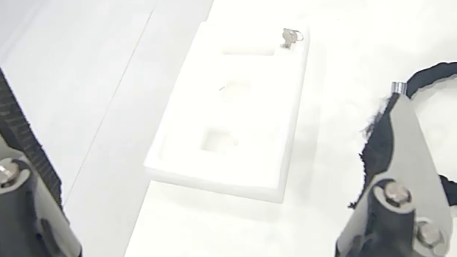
how wide the white foam tray is? Use cm. A rough figure will do. Answer in JSON.
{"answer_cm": 21}
